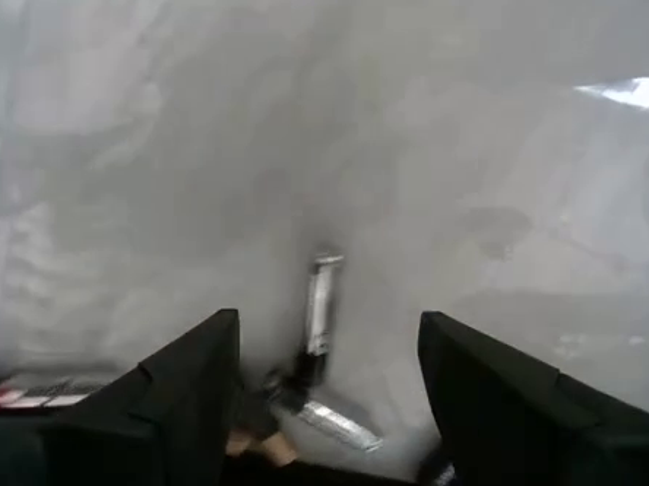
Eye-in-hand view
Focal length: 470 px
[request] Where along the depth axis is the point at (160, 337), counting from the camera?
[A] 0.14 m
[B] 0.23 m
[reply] [A]
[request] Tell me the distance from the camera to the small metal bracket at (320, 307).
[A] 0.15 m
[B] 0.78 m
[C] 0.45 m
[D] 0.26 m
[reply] [A]
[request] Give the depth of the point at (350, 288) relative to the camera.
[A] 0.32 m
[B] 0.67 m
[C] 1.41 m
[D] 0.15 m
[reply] [D]
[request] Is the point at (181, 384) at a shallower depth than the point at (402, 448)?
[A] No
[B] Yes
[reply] [B]
